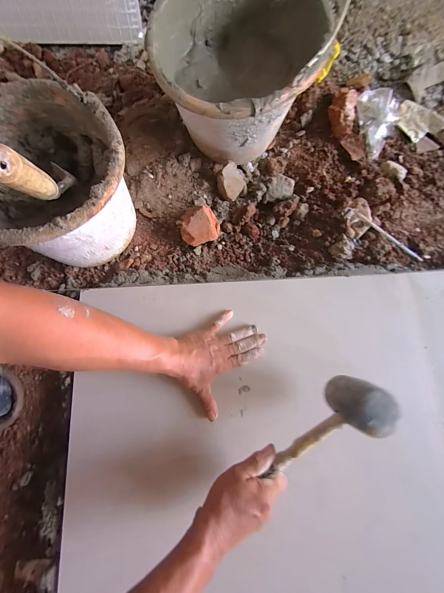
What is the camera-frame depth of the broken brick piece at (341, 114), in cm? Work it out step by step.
Opposite edges: (346, 87), (338, 141)
Physical span across the line of sight ≈ 12.3 cm
Span in pixels = √((346 − 338)² + (141 − 87)²) = 55 px
Focal length ≈ 240 px
Distance = focal length × physical span / span in pixels = 240 × 12.3 / 55 = 53.7 cm
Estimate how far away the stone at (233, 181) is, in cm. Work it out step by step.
Opposite edges: (219, 170), (240, 194)
Physical span across the line of sight ≈ 6.8 cm
Span in pixels = √((240 − 219)² + (194 − 170)²) = 32 px
Distance = focal length × physical span / span in pixels = 240 × 6.8 / 32 = 51.0 cm
